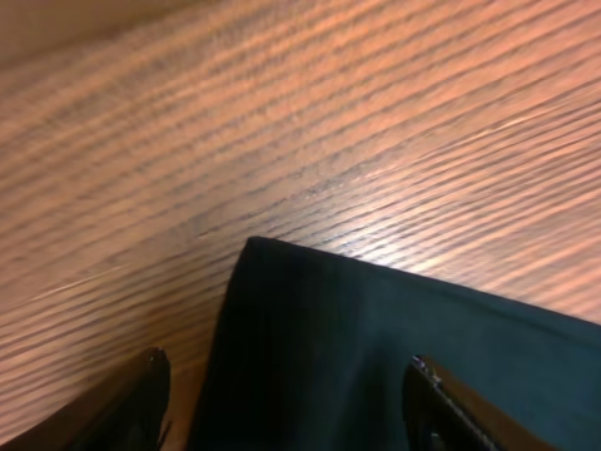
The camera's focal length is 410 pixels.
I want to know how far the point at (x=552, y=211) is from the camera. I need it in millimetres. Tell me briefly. The distance between the lens and the point at (x=552, y=211) is 132mm.
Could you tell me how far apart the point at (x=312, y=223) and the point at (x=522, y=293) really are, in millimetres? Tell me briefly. The distance of the point at (x=312, y=223) from the point at (x=522, y=293) is about 68mm.
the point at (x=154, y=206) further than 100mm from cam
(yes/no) yes
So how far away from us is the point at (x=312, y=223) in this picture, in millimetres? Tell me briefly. The estimated depth of the point at (x=312, y=223) from the camera is 130mm.
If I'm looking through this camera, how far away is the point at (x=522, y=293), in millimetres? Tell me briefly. The estimated depth of the point at (x=522, y=293) from the camera is 127mm.
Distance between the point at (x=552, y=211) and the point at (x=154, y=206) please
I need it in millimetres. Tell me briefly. The distance of the point at (x=552, y=211) from the point at (x=154, y=206) is about 128mm.
